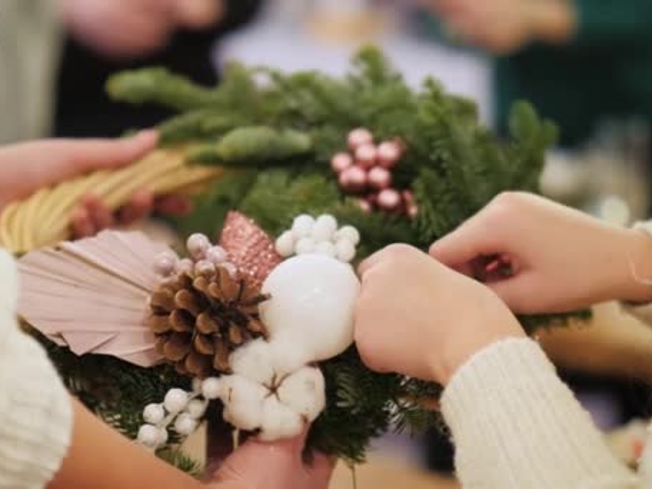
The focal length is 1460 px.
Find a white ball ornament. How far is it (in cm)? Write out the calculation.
Position in the image: (310, 305)
Edges: (298, 256), (326, 358)
Apparent span = √((326 − 298)² + (358 − 256)²) = 106 px
Actual span ≈ 5.9 cm
Distance = focal length × actual span / apparent span = 1460 × 5.9 / 106 = 81.3 cm
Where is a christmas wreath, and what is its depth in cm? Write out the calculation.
Position in the image: (266, 253)
Edges: (60, 369), (524, 103)
Apparent span = √((524 − 60)² + (369 − 103)²) = 535 px
Actual span ≈ 31.4 cm
Distance = focal length × actual span / apparent span = 1460 × 31.4 / 535 = 85.7 cm
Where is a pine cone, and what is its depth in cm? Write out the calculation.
Position in the image: (205, 319)
Edges: (157, 346), (258, 289)
Apparent span = √((258 − 157)² + (346 − 289)²) = 116 px
Actual span ≈ 6.4 cm
Distance = focal length × actual span / apparent span = 1460 × 6.4 / 116 = 80.6 cm
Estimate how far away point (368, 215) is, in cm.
94.0
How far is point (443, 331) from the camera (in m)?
0.79
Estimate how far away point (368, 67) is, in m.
1.07
